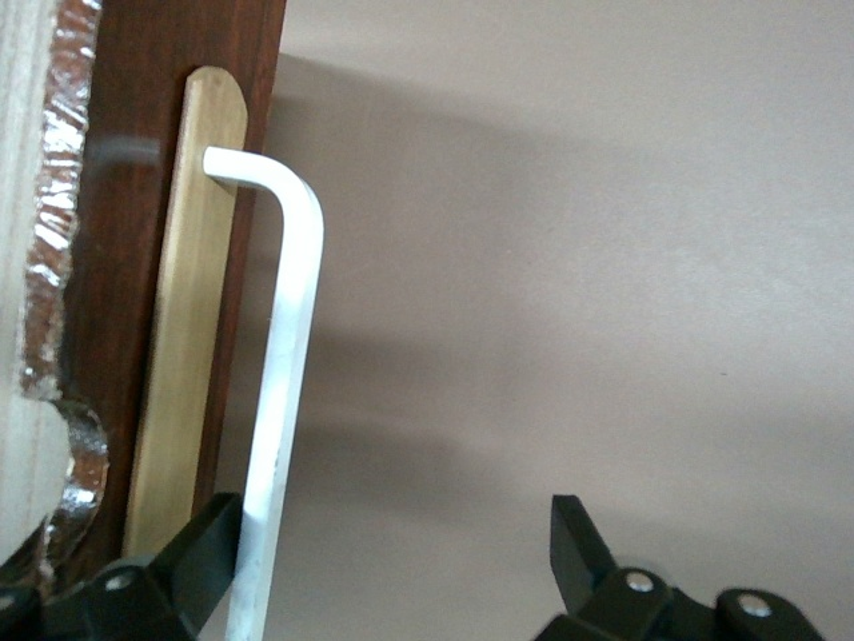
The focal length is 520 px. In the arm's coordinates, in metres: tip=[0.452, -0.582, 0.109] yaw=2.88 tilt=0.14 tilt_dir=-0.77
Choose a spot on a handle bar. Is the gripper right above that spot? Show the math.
Handle bar: pixel (288, 387)
Where the gripper would land: (439, 435)
Gap right in the image ≈ -0.024 m
Gap up in the image ≈ 0.046 m
Image right, in the arm's axes = (cos(yaw), sin(yaw)) = (cos(2.88), sin(2.88)) = (-0.966, 0.259)
Image up, in the arm's axes = (-sin(yaw), cos(yaw)) = (-0.259, -0.966)
Move = gap right × image right + gap up × image up = -0.024 × (-0.966, 0.259) + 0.046 × (-0.259, -0.966) = (0.011, -0.051) m
Goal = tip + move = (0.452, -0.582) + (0.011, -0.051) = (0.463, -0.633) m
Distance to move = √(0.011² + (-0.051)²) = 0.052 m
Lined up (within 0.02 m)? 0.052 ≥ 0.02, so no
